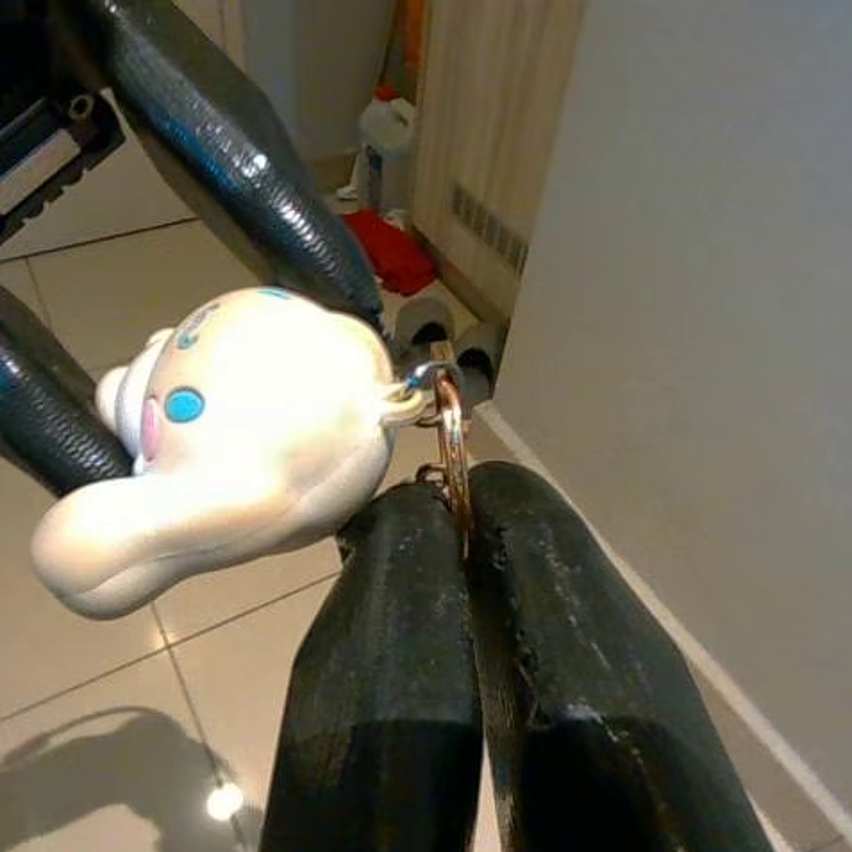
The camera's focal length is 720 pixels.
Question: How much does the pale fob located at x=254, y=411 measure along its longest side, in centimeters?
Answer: about 5.1cm

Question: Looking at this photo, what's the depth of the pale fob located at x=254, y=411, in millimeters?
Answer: about 86mm

